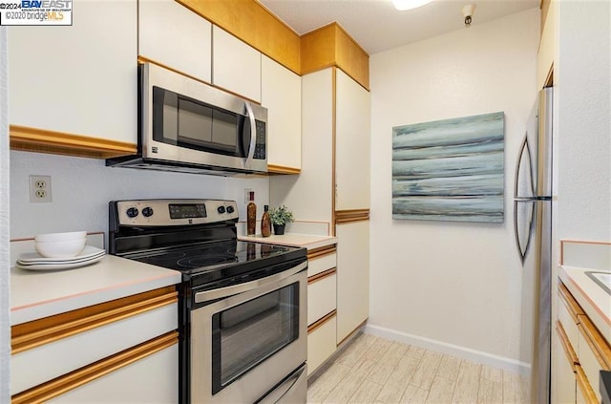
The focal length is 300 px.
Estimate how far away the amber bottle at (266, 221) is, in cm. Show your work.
Edges: (266, 204), (266, 237)
True size ≈ 23.4 cm
Apparent size = 237 - 204 = 33 px
Depth = focal length * true size / apparent size = 300 * 23.4 / 33 = 212.7 cm
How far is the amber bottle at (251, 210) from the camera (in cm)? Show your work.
Edges: (252, 191), (251, 235)
True size ≈ 32.5 cm
Apparent size = sqrt((252 - 251)^2 + (235 - 191)^2) = 44 px
Depth = focal length * true size / apparent size = 300 * 32.5 / 44 = 221.6 cm
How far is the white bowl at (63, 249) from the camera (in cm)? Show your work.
Edges: (35, 248), (85, 245)
True size ≈ 18.6 cm
Apparent size = sqrt((85 - 35)^2 + (248 - 245)^2) = 50 px
Depth = focal length * true size / apparent size = 300 * 18.6 / 50 = 111.6 cm
